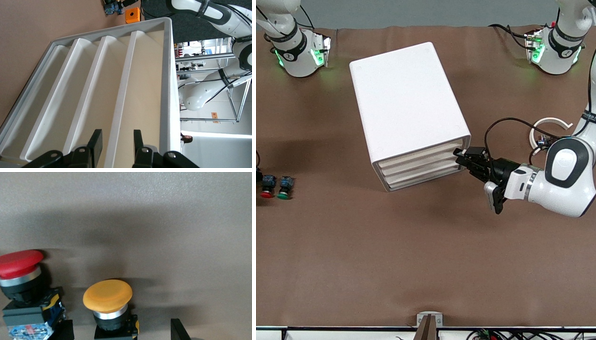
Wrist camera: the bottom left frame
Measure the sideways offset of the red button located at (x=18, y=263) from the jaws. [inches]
Should be 3 inches to the left.
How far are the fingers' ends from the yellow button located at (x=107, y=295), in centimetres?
The yellow button located at (x=107, y=295) is 5 centimetres away.
